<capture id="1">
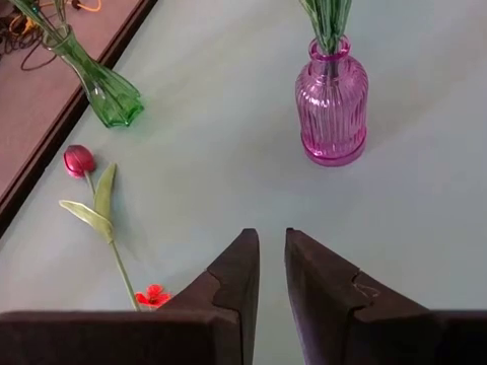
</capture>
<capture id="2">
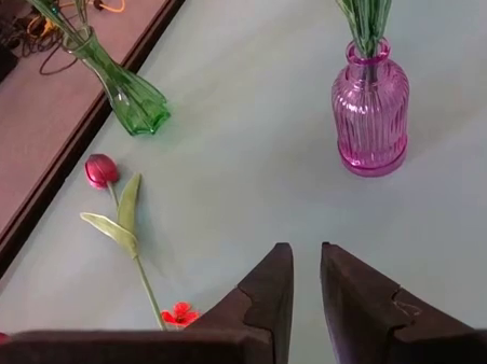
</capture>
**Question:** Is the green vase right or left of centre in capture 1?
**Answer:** left

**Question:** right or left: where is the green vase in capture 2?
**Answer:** left

